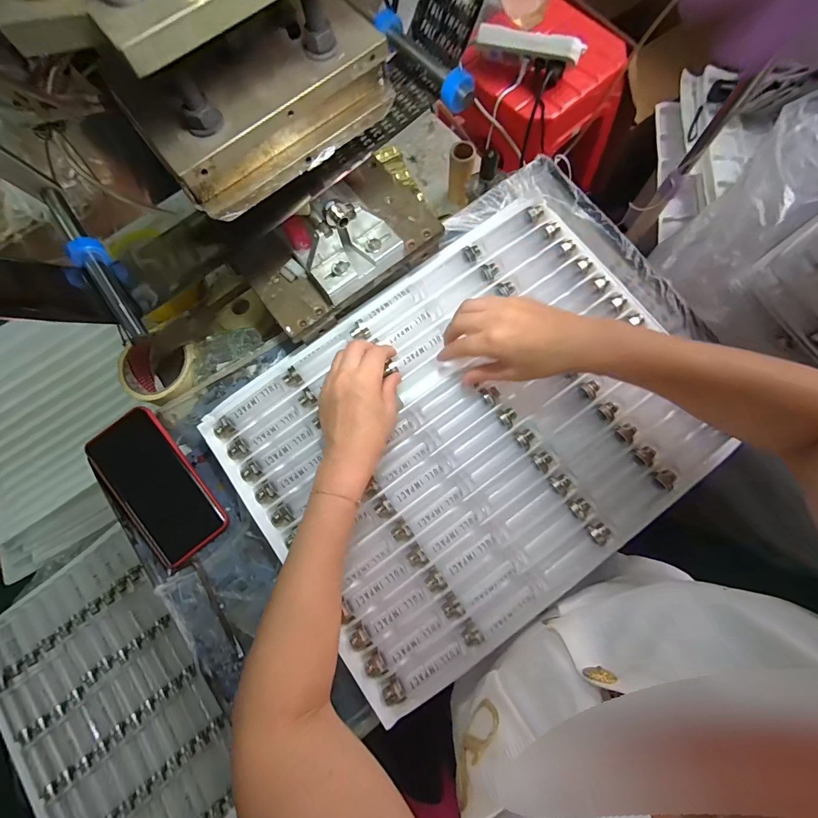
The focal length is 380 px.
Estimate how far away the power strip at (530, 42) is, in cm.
71.2
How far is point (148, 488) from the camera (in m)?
0.39
